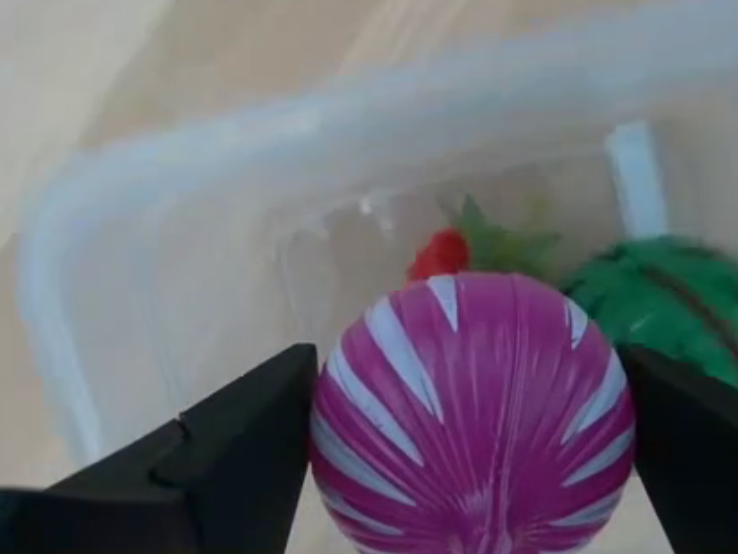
Question: What depth would a depth sensor at the camera report for the spot at x=210, y=522?
Answer: 6.5 cm.

Question: How do the green striped melon located at x=685, y=307 and the spot at x=360, y=545 compare, which is closer to the camera?
Answer: The spot at x=360, y=545.

Question: What's the distance from my viewpoint to the tupperware located at x=167, y=216?
Answer: 18.7 cm.

Question: Please give distance of the green striped melon located at x=685, y=307 from the tupperware located at x=167, y=216.
Answer: 14.9 cm.

Question: what depth is the spot at x=119, y=207 at
Answer: 18.8 cm.

Question: How far back from the lens is the spot at x=6, y=4?
Answer: 17.9 cm.

